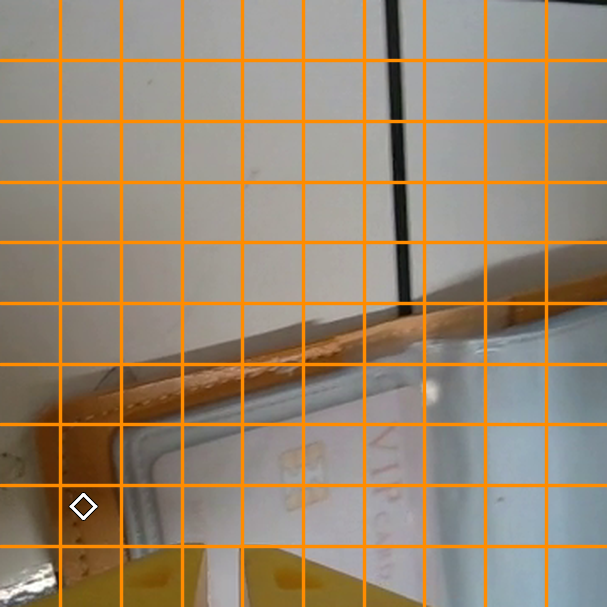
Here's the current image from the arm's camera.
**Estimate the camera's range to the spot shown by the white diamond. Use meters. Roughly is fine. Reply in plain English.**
Roughly 0.11 m.

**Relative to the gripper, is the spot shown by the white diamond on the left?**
yes

